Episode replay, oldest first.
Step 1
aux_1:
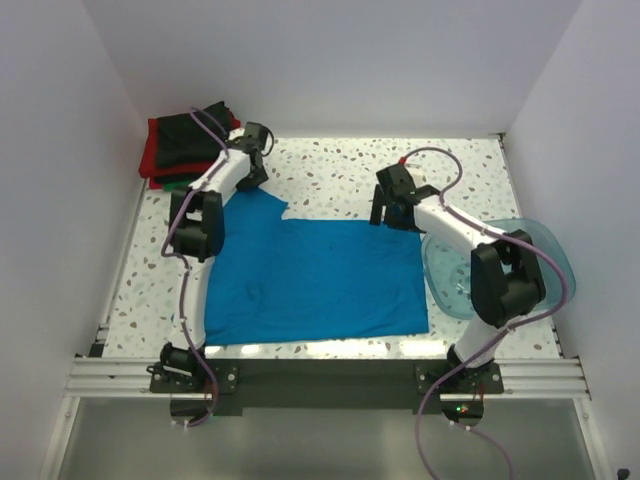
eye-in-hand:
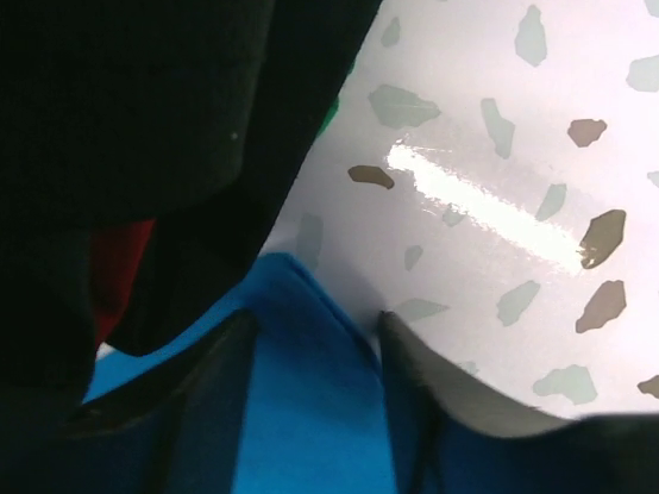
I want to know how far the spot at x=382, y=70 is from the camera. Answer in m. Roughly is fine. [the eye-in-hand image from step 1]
0.13
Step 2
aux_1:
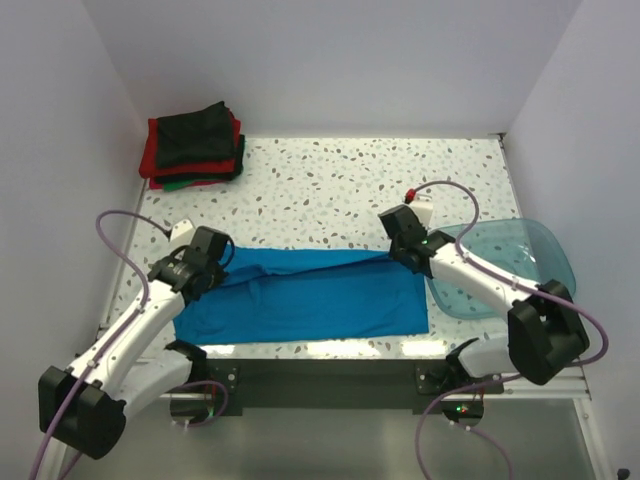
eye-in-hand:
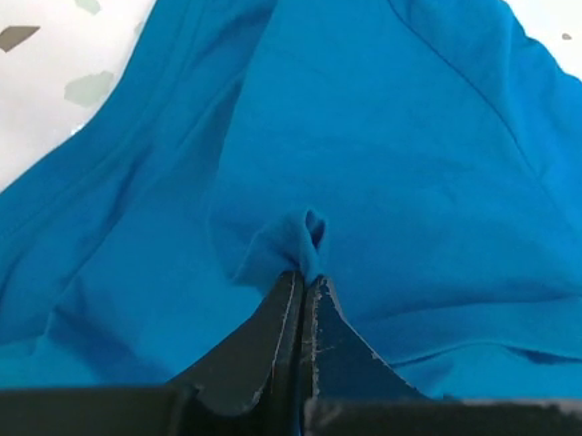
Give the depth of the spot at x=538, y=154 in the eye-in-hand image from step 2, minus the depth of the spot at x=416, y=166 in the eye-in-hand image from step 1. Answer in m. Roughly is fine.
0.09
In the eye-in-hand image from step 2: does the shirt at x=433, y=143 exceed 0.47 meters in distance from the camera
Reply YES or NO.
NO
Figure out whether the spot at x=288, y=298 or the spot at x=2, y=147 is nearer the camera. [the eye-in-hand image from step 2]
spot at x=288, y=298
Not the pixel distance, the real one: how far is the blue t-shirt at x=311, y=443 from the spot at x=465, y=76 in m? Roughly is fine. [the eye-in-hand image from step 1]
0.13
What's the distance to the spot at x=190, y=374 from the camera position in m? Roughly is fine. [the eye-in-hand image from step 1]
0.09
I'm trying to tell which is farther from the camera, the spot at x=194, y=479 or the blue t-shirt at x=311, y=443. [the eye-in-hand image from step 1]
blue t-shirt at x=311, y=443
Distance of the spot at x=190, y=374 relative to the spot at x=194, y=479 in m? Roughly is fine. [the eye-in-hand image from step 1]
0.02
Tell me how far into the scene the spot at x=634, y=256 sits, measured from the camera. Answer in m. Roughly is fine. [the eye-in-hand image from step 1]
0.14
